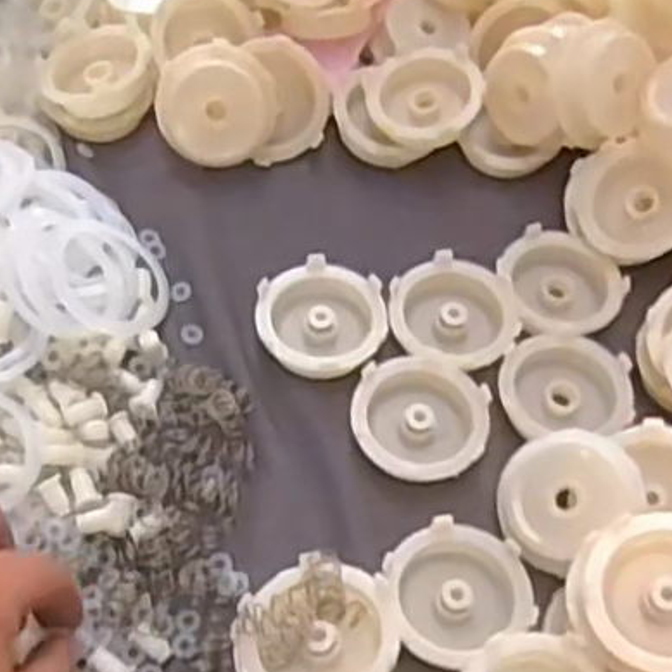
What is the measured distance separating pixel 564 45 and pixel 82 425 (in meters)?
0.264

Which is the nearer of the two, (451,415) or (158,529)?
(158,529)

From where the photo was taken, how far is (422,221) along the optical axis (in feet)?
1.665

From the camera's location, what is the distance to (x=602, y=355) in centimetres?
43.8

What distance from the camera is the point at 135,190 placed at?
487mm

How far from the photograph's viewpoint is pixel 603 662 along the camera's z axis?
0.342 metres

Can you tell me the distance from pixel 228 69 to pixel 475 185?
0.130 metres

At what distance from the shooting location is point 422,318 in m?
0.458

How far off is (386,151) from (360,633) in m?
0.237

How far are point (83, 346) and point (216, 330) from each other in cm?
5.6

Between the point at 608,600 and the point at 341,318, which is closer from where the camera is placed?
the point at 608,600

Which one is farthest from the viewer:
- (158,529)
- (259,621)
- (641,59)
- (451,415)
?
(641,59)

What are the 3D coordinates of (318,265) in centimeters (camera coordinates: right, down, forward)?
(-0.7, -3.1, 45.6)

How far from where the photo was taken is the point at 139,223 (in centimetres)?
48.0

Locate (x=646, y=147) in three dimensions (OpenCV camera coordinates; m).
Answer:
(0.138, -0.083, 0.469)

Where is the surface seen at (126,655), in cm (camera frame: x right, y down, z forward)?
(-7.5, 11.5, 36.8)

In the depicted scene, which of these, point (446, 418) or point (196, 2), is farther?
point (196, 2)

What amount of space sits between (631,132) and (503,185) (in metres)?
0.067

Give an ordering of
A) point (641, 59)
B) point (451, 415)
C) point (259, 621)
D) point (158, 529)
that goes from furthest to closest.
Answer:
point (641, 59) → point (451, 415) → point (158, 529) → point (259, 621)

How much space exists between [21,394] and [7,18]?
21.7cm

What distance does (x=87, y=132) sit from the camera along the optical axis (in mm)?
501

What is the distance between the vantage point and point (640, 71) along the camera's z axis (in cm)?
47.1

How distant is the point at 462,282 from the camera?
45.7 cm
